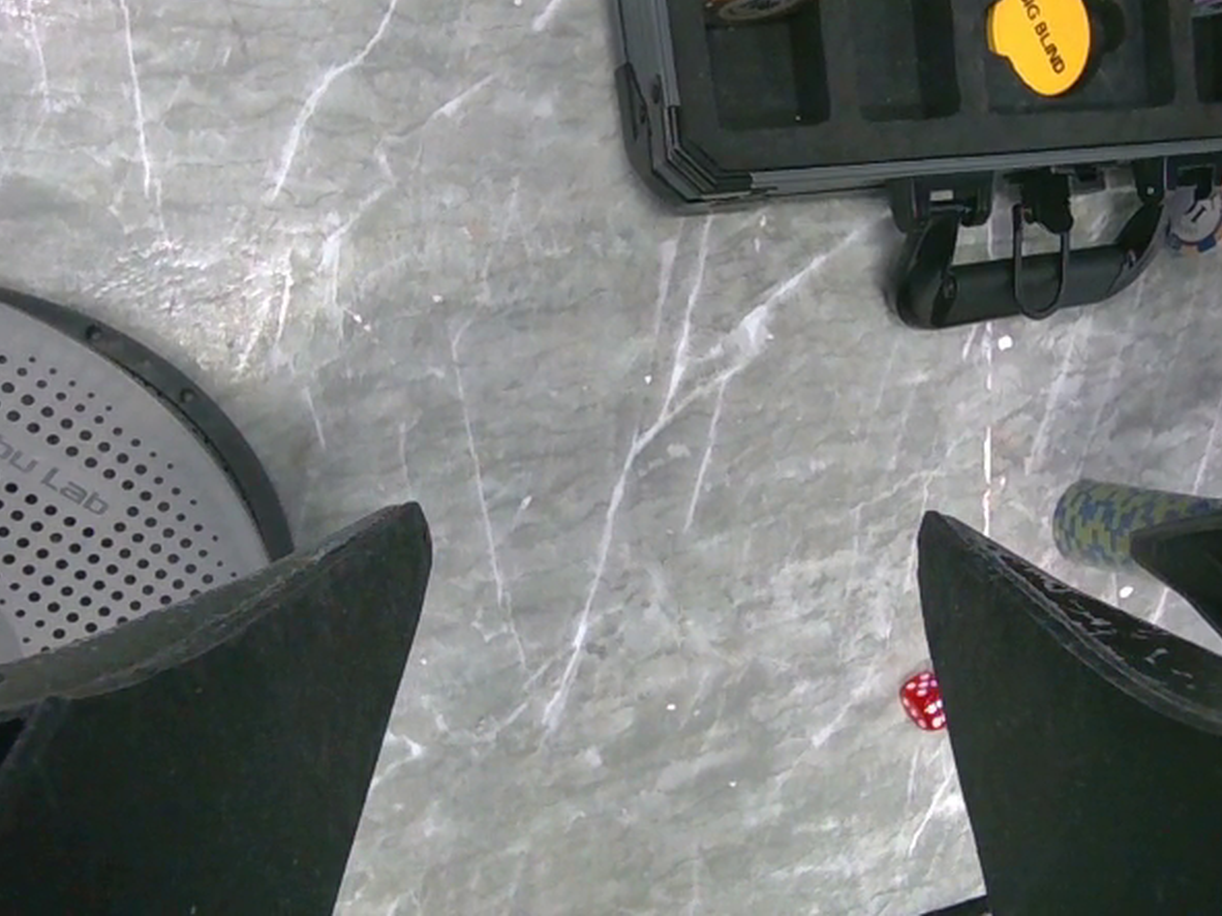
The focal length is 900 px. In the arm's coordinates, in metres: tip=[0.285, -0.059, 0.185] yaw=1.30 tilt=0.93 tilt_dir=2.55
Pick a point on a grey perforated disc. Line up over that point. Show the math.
Grey perforated disc: pixel (40, 513)
Spot straight below the gripper: (491, 463)
Offset right in the image ≈ -0.114 m
Offset up in the image ≈ -0.007 m
Image right, in the arm's axes = (cos(yaw), sin(yaw)) = (cos(1.30), sin(1.30)) = (0.267, 0.964)
Image up, in the arm's axes = (-sin(yaw), cos(yaw)) = (-0.964, 0.267)
Move = offset right × image right + offset up × image up = -0.114 × (0.267, 0.964) + (-0.007) × (-0.964, 0.267) = (-0.024, -0.112) m
New position = tip + move = (0.285, -0.059) + (-0.024, -0.112) = (0.261, -0.171) m
Length of the move = √((-0.024)² + (-0.112)²) = 0.115 m
Lined up before the move (within 0.02 m)? 0.115 ≥ 0.02, so no
